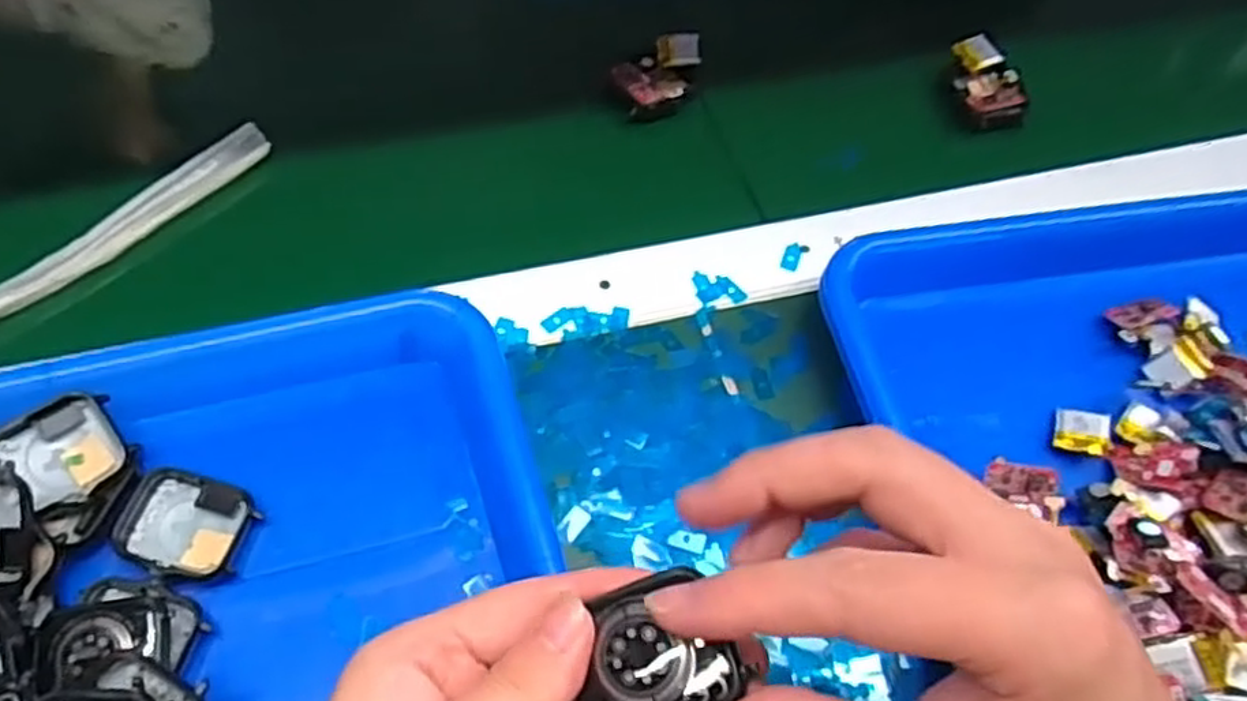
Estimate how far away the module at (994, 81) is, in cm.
47.0
